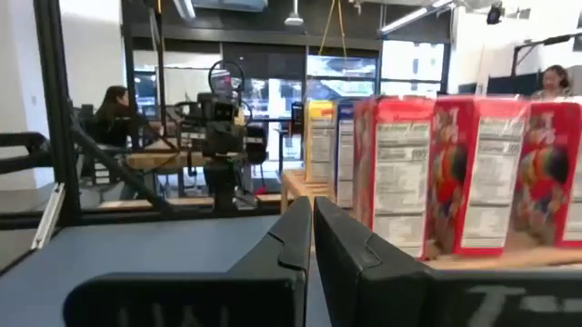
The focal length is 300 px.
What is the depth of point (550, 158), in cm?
25.2
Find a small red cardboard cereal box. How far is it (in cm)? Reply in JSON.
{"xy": [477, 123], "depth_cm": 21.1}
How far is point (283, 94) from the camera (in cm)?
436.8
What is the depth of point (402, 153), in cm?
20.3
